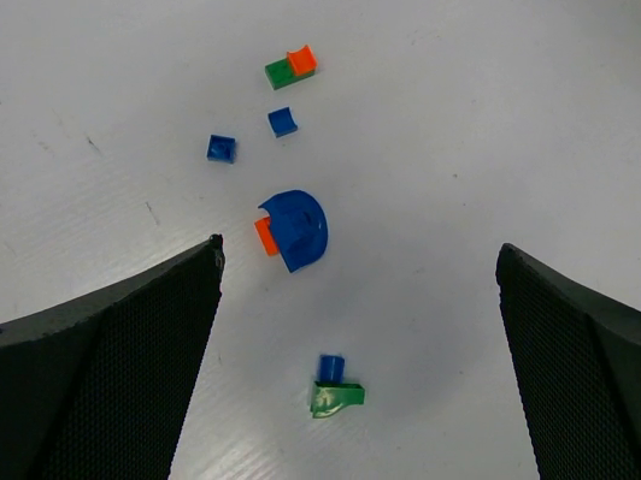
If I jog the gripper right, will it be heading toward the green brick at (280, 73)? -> nope
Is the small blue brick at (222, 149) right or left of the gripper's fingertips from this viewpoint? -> left
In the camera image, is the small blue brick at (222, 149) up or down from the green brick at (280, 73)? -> down
